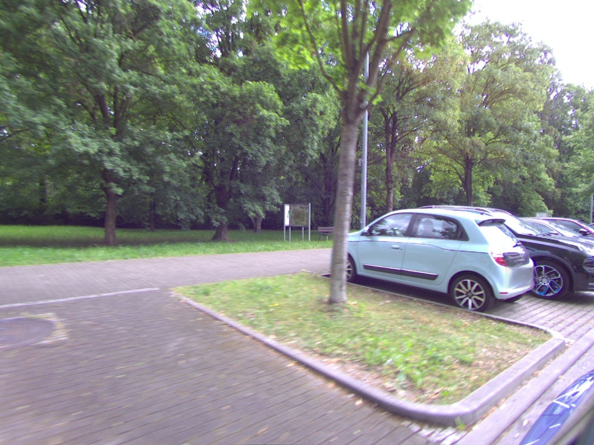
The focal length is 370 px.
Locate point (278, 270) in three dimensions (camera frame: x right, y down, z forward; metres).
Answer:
(-0.41, 1.00, 7.99)

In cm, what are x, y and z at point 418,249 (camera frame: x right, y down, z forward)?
(207, 44, 652)

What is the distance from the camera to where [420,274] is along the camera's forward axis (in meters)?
6.44

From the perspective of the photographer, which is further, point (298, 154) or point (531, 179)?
point (531, 179)

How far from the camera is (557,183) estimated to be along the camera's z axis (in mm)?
49943

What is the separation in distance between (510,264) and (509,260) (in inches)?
2.5

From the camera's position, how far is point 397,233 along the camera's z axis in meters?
6.98

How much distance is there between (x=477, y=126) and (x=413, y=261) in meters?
20.0

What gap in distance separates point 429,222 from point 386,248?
846 mm

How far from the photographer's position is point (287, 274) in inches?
298

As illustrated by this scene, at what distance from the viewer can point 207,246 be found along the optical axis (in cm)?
1201

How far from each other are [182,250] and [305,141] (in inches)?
246

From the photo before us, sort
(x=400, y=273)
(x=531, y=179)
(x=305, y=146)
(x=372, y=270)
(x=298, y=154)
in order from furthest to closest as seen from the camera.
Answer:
1. (x=531, y=179)
2. (x=298, y=154)
3. (x=305, y=146)
4. (x=372, y=270)
5. (x=400, y=273)

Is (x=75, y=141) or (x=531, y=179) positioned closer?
(x=75, y=141)

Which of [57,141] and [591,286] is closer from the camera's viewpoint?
[591,286]

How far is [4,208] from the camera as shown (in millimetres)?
30715

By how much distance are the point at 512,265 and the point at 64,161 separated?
41.6 feet

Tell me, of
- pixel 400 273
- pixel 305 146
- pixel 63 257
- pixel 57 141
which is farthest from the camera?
pixel 305 146

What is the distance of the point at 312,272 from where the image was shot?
8019mm

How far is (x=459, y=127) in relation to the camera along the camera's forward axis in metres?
19.7

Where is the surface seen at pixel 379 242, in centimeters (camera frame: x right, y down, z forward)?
(154, 36, 708)

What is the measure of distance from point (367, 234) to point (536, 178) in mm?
51762

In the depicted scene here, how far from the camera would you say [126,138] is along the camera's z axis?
10713mm
